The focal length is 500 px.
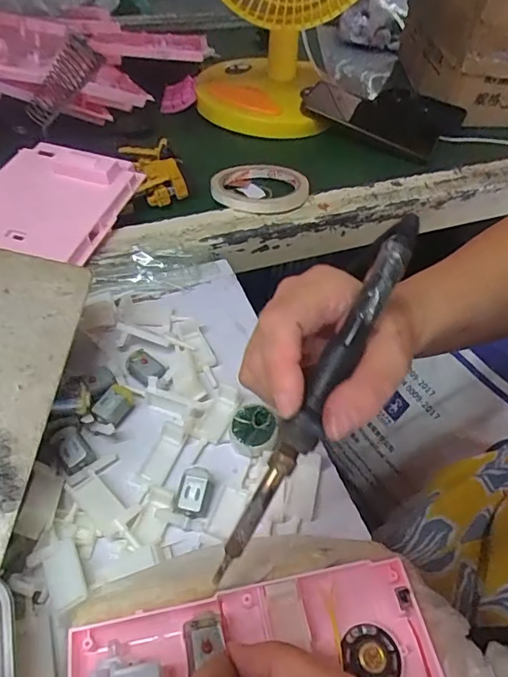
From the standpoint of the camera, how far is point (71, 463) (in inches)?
12.19

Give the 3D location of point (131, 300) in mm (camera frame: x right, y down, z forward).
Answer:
(-102, -32, 416)

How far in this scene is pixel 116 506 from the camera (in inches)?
11.49

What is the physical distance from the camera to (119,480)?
31.5 centimetres

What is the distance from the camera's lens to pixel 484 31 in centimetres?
56.8

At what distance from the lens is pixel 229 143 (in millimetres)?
623

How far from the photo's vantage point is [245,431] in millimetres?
322

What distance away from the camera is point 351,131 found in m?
0.62

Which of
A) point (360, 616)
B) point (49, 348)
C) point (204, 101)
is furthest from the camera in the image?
point (204, 101)

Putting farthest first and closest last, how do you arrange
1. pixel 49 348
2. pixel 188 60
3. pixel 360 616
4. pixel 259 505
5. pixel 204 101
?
pixel 188 60
pixel 204 101
pixel 49 348
pixel 360 616
pixel 259 505

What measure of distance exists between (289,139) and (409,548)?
47.5 cm

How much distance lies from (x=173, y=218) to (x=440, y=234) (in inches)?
12.20

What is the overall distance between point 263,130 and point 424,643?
0.55m

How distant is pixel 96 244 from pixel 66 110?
0.24 meters

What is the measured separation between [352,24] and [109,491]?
84.5cm

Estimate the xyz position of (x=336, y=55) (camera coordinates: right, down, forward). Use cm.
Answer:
(14.0, -48.3, 84.8)

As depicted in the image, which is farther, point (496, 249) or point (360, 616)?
point (496, 249)

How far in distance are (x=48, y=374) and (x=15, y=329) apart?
0.04 m

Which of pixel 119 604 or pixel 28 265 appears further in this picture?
pixel 28 265

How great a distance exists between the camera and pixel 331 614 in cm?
24.6

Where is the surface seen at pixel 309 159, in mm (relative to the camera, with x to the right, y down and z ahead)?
(69, -224, 621)

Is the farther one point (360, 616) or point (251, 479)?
point (251, 479)

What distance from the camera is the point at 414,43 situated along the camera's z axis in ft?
2.37
